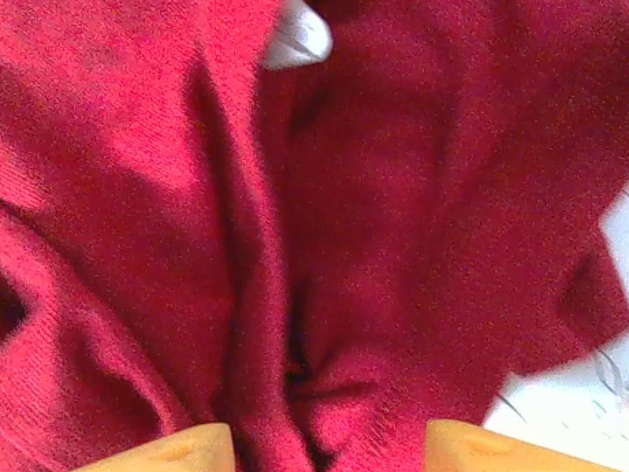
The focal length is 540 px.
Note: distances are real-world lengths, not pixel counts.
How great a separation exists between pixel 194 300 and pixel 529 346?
72 millimetres

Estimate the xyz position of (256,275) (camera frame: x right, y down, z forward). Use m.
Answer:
(-0.013, 0.009, 0.117)

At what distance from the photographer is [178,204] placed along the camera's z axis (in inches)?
4.52

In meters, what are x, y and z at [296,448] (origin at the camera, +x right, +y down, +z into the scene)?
(-0.004, 0.050, 0.125)

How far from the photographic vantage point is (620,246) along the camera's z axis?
4.57 inches

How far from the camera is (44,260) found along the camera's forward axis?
0.101 m

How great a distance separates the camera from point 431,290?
0.380 feet

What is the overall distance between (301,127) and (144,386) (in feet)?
0.215

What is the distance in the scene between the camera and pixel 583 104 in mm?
106

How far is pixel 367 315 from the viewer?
4.85 inches

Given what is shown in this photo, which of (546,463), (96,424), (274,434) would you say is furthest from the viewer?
(274,434)

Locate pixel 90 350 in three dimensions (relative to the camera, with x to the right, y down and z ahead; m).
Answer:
(-0.042, 0.022, 0.101)

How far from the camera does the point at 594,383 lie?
118 millimetres

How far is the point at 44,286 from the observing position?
3.92 inches

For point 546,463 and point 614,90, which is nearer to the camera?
point 546,463

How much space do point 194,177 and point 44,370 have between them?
0.153 ft

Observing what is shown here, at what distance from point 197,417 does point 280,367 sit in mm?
21

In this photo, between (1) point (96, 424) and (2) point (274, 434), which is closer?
(1) point (96, 424)

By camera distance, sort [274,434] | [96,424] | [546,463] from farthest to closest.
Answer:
[274,434] > [96,424] > [546,463]

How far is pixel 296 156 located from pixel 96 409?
0.221 feet

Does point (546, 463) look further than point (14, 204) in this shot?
No

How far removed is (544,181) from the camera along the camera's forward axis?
0.106m

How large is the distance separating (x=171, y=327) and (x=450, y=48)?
0.085m
